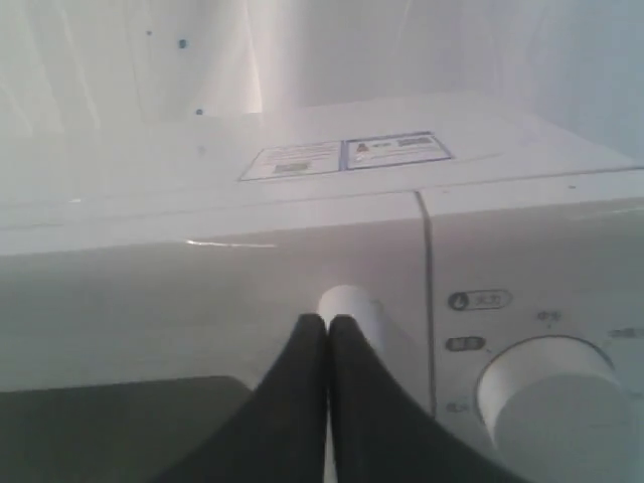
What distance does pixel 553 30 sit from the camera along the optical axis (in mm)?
554

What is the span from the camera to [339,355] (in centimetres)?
9.6

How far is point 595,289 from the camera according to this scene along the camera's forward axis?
0.154 metres

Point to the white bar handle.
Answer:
(351, 301)

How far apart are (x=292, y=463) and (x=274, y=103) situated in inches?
22.21

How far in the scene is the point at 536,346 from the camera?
0.159 m

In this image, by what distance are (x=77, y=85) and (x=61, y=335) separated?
1.718 feet

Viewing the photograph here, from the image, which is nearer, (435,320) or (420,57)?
(435,320)

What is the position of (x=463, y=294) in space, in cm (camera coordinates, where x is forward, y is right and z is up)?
(15.7, 4.5, -2.3)

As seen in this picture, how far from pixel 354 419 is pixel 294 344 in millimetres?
25

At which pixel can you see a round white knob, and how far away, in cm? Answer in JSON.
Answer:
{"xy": [549, 387], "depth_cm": 15.1}

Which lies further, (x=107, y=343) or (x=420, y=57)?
(x=420, y=57)

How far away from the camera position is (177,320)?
164mm

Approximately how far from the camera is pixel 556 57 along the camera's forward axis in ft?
1.845

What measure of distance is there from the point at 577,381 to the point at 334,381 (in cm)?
9.2

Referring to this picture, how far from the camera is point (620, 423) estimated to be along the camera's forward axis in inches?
6.03

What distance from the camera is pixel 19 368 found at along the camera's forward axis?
6.81 inches

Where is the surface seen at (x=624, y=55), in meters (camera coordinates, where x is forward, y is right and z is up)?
(0.558, 0.338, 0.183)
